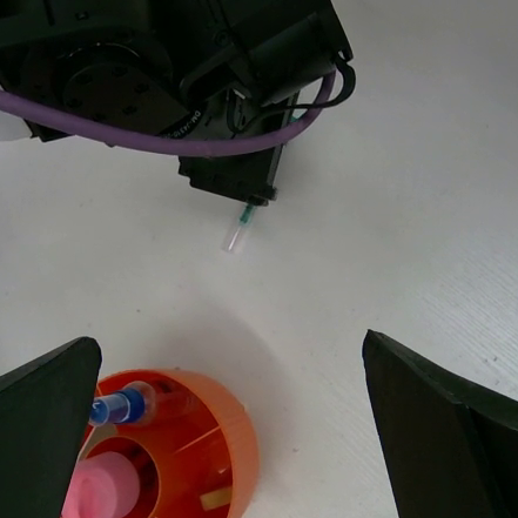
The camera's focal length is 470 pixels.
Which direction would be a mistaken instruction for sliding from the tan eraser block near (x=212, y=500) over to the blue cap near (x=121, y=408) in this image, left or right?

right

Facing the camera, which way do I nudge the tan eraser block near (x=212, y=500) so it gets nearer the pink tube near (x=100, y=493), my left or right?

right

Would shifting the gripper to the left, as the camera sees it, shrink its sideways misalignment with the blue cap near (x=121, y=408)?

yes

